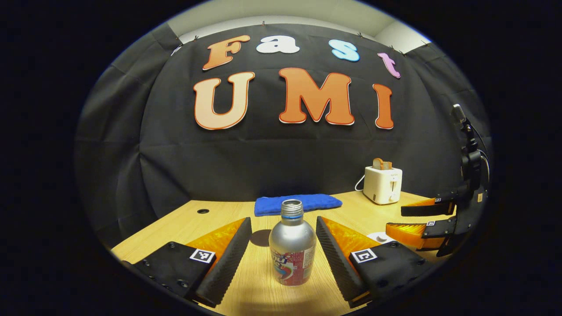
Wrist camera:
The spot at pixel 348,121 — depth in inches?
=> Approximately 22.3 inches
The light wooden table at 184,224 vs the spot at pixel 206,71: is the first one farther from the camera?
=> No
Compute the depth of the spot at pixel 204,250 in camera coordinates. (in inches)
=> Approximately 2.8 inches
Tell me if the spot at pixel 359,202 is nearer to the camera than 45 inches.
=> Yes
